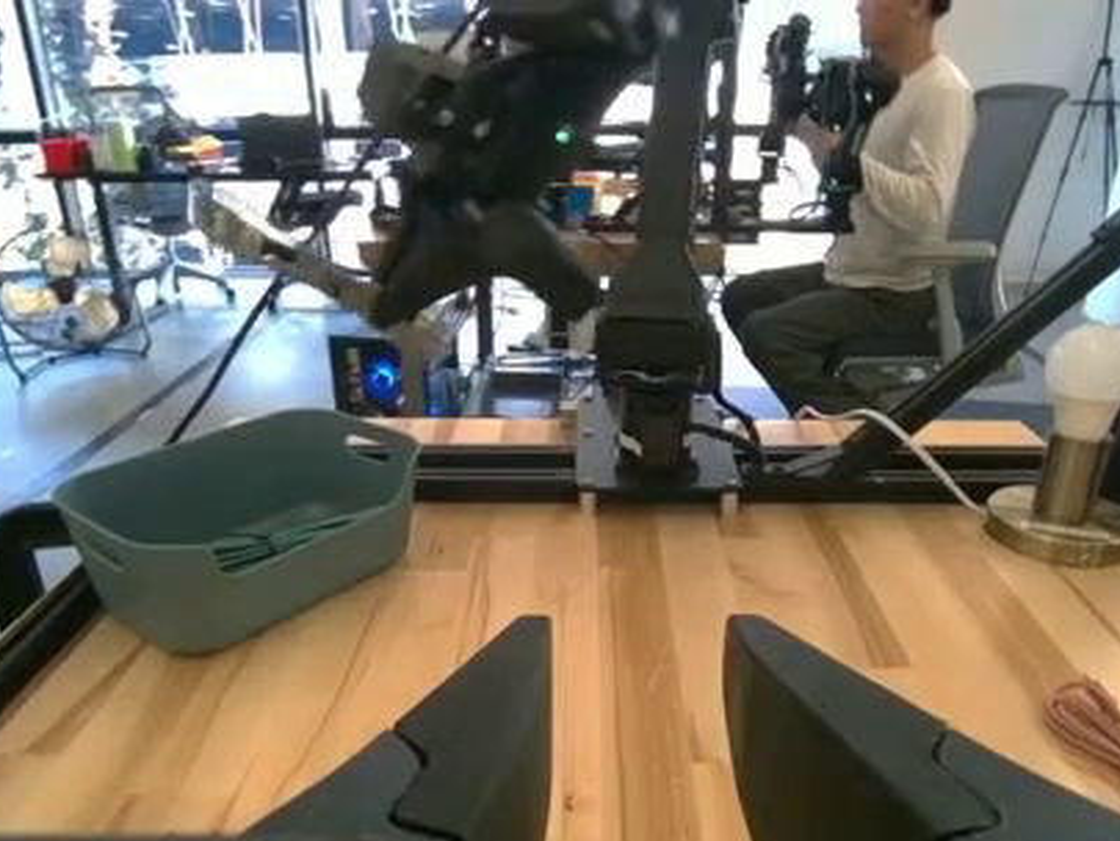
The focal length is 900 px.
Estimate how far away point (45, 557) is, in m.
0.601
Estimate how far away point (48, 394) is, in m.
3.588
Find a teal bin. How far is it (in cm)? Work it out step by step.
Pixel: (244, 549)
Opposite edges: (93, 579), (414, 477)
Size in pixels = √((414 - 93)² + (579 - 477)²) = 337 px
Actual size ≈ 20.8 cm
Depth = focal length × actual size / size in pixels = 900 × 20.8 / 337 = 55.5 cm
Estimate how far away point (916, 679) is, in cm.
49.5
